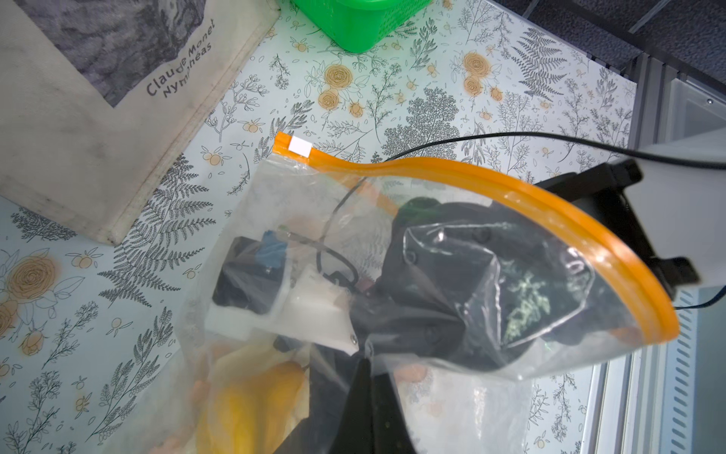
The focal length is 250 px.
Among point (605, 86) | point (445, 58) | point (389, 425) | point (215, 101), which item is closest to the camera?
point (389, 425)

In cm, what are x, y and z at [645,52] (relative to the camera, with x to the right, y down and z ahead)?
(51.9, -30.2, 47.4)

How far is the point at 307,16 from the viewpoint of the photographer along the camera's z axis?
378 mm

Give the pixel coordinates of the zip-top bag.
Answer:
(452, 275)

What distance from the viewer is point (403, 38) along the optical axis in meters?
0.397

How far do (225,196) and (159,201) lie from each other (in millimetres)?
69

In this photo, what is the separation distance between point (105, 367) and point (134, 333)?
0.033 metres

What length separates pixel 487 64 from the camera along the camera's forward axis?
0.409 meters

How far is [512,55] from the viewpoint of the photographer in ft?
1.387

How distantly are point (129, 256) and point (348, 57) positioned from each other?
35.6 centimetres

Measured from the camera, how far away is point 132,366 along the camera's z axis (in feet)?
0.786

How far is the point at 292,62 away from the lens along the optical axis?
1.164 ft

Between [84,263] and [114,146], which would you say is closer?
[114,146]

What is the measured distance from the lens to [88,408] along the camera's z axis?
0.744 feet

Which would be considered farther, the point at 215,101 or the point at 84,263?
the point at 215,101

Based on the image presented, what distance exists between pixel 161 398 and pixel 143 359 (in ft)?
0.125

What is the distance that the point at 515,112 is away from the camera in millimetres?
391

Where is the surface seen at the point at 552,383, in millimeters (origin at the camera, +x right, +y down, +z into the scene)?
(213, 169, 292)
